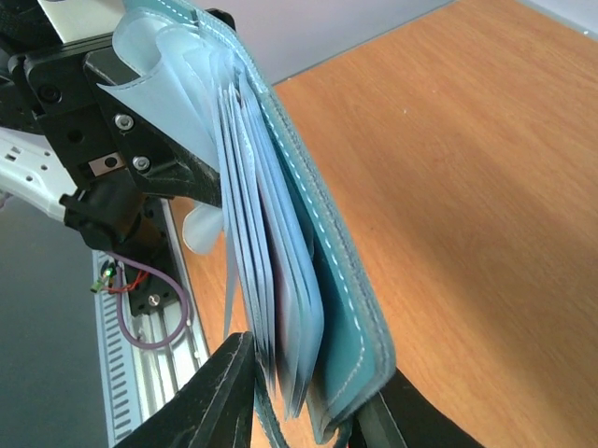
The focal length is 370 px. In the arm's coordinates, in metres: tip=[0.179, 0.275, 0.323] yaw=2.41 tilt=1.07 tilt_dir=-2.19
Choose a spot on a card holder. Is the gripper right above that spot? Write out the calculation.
Card holder: at (308, 234)
Going straight down, the gripper lands at: (298, 351)
Error right in the picture ≈ 0.008 m
Error up in the picture ≈ 0.018 m
Picture right, in the arm's axes = (cos(yaw), sin(yaw)) = (cos(2.41), sin(2.41)) = (-0.744, 0.668)
Picture up, in the arm's axes = (-sin(yaw), cos(yaw)) = (-0.668, -0.744)
Move = error right × picture right + error up × picture up = 0.008 × (-0.744, 0.668) + 0.018 × (-0.668, -0.744) = (-0.018, -0.008) m
New position = tip + move = (0.179, 0.275) + (-0.018, -0.008) = (0.161, 0.267) m
Distance to move = √((-0.018)² + (-0.008)²) = 0.01970 m
Lined up (within 0.02 m)? 0.01970 < 0.02, so yes
